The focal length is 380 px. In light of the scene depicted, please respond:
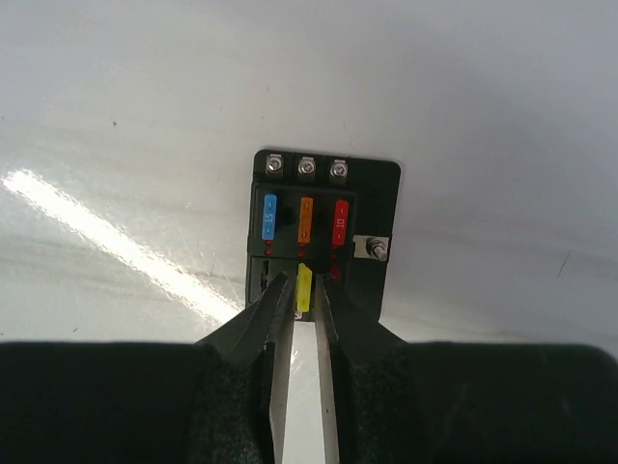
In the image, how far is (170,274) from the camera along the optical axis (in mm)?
191

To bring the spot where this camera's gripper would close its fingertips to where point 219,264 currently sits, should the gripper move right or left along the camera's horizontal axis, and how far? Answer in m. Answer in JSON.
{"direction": "left", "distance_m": 0.041}

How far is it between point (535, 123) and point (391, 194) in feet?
0.258

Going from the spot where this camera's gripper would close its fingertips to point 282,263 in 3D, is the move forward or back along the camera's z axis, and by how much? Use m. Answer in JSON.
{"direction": "forward", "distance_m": 0.019}

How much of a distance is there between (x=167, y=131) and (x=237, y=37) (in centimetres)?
5.3

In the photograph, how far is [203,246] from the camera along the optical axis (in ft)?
0.618

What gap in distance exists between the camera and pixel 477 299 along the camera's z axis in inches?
8.00

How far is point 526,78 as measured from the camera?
17.8 cm

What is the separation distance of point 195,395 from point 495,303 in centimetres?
20.3

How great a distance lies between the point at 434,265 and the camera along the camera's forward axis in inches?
7.77

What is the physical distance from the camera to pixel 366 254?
0.188m

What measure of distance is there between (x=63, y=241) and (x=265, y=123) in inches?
4.51

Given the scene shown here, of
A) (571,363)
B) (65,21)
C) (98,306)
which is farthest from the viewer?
(98,306)

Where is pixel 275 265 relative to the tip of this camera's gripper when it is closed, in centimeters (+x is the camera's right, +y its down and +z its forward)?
(-1.0, -0.4, 2.0)

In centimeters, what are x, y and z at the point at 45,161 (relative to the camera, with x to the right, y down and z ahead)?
(-12.4, -3.4, 17.5)

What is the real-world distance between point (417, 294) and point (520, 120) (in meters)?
0.100

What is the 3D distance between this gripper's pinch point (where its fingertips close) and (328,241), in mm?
26

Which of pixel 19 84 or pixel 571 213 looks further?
pixel 571 213

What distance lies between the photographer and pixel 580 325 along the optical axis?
0.211m

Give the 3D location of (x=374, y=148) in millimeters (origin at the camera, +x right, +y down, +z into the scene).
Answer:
(30, -41, 181)

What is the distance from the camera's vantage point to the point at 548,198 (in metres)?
0.192

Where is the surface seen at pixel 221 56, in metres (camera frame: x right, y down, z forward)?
(-0.040, -0.080, 0.169)

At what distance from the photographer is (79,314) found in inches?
7.62

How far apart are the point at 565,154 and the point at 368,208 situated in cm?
10.3

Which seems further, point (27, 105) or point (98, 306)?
point (98, 306)

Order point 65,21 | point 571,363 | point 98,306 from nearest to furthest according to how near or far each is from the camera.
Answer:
1. point 571,363
2. point 65,21
3. point 98,306
